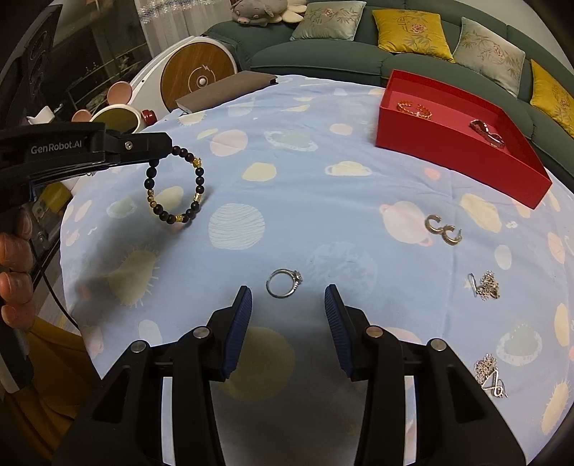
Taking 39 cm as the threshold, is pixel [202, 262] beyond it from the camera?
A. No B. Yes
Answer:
A.
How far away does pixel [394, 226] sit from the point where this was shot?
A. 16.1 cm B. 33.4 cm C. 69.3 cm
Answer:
A.
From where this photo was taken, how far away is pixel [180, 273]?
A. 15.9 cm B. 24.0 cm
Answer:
A.
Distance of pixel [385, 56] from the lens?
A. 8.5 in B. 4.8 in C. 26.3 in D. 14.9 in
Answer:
C.
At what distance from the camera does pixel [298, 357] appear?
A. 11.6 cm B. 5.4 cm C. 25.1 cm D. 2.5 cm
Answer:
A.
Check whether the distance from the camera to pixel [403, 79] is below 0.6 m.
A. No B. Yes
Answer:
B.
